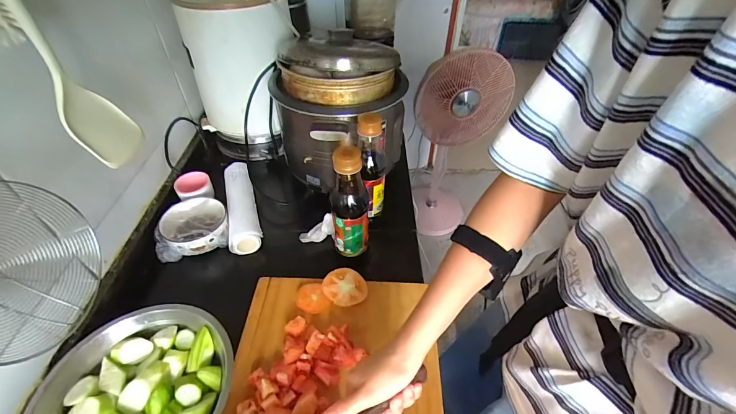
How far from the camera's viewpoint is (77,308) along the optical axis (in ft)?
1.464

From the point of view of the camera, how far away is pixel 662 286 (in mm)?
215

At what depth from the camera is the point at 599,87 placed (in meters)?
0.248

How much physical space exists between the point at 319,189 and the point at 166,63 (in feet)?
1.432

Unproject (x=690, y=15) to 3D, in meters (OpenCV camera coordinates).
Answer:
(0.174, -0.103, 0.187)

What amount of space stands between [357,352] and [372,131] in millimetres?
344

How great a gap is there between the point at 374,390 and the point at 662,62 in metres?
0.361

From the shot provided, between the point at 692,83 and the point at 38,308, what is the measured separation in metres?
0.644

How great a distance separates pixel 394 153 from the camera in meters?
0.799

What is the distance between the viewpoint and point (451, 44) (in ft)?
6.117

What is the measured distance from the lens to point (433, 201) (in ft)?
6.645

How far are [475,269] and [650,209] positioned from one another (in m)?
0.175

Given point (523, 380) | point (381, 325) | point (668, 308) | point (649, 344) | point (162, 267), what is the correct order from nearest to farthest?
point (668, 308) < point (649, 344) < point (523, 380) < point (381, 325) < point (162, 267)

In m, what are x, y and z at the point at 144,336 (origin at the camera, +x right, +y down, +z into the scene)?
(-0.328, 0.189, 0.507)

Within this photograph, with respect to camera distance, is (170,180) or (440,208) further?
(440,208)

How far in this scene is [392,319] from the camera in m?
0.547

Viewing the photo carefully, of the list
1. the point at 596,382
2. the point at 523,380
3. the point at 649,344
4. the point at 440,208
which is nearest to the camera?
the point at 649,344

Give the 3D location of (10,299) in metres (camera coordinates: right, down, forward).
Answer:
(-0.411, 0.106, 0.397)

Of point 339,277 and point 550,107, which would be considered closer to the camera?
point 550,107

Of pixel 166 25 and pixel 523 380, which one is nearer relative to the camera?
pixel 523 380

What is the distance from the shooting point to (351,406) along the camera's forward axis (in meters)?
0.364

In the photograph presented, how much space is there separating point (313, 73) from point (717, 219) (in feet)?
1.927

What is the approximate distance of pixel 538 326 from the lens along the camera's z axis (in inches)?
15.04
